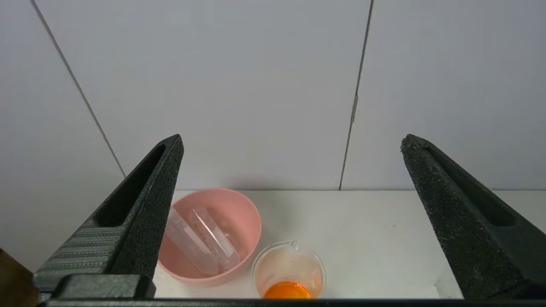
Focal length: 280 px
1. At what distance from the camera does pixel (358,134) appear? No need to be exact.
44 centimetres or so.
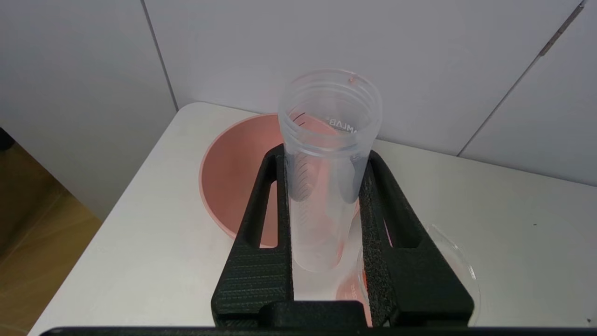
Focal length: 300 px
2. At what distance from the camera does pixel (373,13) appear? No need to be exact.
28 centimetres or so.
